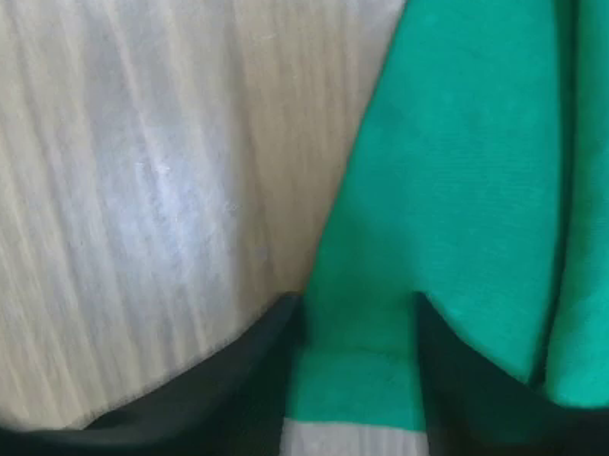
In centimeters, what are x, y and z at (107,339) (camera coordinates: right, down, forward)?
(-4.9, 2.8, 15.9)

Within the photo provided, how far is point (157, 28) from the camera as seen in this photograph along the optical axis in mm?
134

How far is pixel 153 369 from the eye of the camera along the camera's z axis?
6.39 inches

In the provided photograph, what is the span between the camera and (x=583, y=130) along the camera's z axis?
0.13 metres

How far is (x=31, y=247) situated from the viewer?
0.494 feet

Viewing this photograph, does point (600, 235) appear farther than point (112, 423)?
Yes

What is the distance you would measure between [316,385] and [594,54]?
10.5 centimetres

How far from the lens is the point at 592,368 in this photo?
0.15 meters

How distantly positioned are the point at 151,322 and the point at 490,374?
0.312 feet

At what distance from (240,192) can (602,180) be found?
0.09 meters

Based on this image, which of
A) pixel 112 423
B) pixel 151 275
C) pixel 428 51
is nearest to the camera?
pixel 112 423

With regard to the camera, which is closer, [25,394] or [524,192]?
[524,192]

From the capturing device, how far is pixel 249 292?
15.5cm

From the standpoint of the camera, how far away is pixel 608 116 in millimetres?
130

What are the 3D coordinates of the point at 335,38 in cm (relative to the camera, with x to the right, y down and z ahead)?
(0.7, -4.2, 13.4)

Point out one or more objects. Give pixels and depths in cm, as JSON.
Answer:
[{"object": "green t-shirt", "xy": [570, 86], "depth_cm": 13.2}]

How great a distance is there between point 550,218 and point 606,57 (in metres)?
0.04

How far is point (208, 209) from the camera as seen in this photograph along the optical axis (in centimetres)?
14.8
